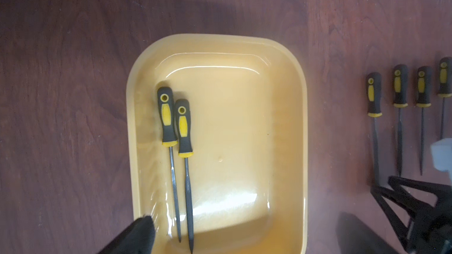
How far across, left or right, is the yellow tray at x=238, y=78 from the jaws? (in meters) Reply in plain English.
Taken left-right from the claw, the yellow tray at x=238, y=78 is located 0.011 m left.
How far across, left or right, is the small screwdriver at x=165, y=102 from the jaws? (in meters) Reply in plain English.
Taken left-right from the claw, the small screwdriver at x=165, y=102 is located 0.088 m left.
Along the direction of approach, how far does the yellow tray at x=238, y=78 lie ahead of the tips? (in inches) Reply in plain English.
The remaining forward travel before the fingers are even with the yellow tray at x=238, y=78 is 6.9 in.
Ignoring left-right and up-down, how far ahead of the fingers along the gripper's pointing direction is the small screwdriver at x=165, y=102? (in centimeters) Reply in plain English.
The axial distance from the jaws to the small screwdriver at x=165, y=102 is 13.2 cm.
